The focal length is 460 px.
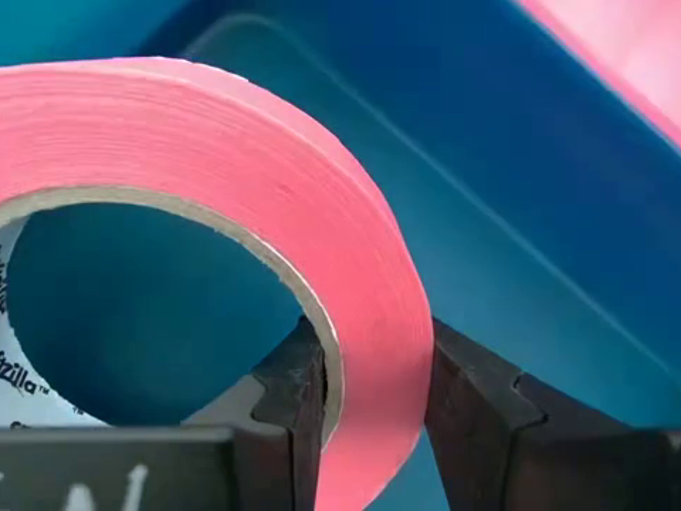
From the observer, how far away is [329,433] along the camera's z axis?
0.296 feet

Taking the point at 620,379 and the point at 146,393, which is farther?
the point at 620,379

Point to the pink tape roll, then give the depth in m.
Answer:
(158, 156), 0.068 m

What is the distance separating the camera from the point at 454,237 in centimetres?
16.5

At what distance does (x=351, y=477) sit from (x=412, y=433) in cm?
1.7

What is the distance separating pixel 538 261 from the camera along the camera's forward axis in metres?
0.17

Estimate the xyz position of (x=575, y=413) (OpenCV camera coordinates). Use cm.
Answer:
(3.1, 2.1, 6.2)

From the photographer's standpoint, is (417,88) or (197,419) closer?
(197,419)

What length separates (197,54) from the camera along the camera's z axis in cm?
15.5

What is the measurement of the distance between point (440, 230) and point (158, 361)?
10.4cm

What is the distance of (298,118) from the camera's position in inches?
2.95

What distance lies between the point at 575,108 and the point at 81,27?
0.417ft

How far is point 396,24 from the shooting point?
0.449ft

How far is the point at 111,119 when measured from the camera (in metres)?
0.07

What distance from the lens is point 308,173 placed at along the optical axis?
0.232ft

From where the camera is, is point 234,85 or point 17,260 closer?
point 234,85

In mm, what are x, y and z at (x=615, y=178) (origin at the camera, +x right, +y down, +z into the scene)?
(76, -21, 128)

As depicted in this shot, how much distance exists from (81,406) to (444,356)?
11.1 centimetres
